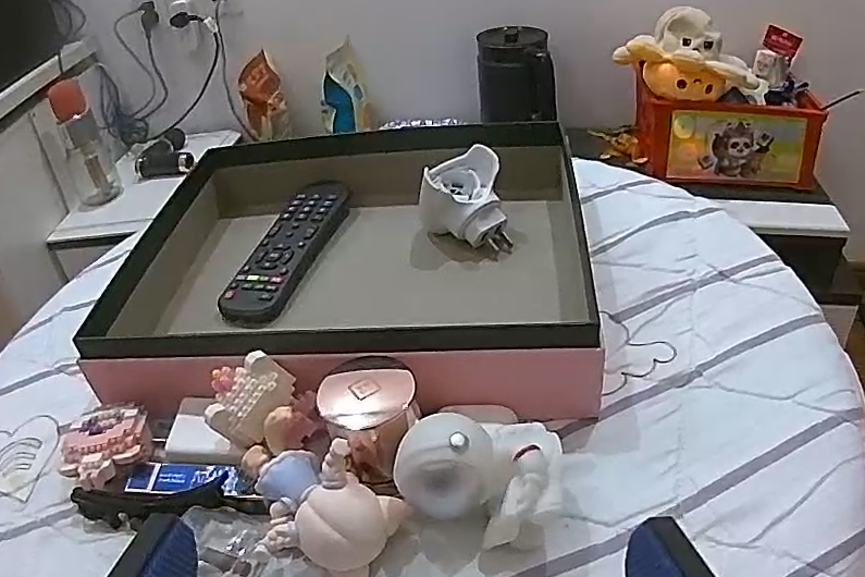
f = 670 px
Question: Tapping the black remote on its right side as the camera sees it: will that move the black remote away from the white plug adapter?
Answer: Yes.

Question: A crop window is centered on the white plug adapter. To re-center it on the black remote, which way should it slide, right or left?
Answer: Left.

